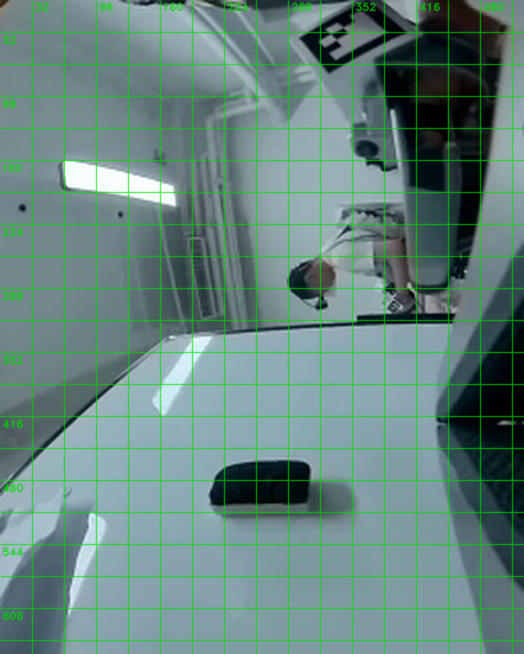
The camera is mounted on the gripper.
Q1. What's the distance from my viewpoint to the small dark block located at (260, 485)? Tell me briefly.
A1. Somewhere near 281mm.

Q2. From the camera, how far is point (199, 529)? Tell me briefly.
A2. About 282mm from the camera.

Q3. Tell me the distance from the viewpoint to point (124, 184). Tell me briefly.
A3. The depth is 2739mm.

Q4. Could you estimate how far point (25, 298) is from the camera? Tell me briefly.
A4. Point (25, 298) sits about 2376mm away.

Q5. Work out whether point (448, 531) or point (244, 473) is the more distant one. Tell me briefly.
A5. point (244, 473)

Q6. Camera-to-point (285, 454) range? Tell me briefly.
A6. Point (285, 454) sits about 364mm away.

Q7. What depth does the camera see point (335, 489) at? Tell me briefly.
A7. It's 292mm away.

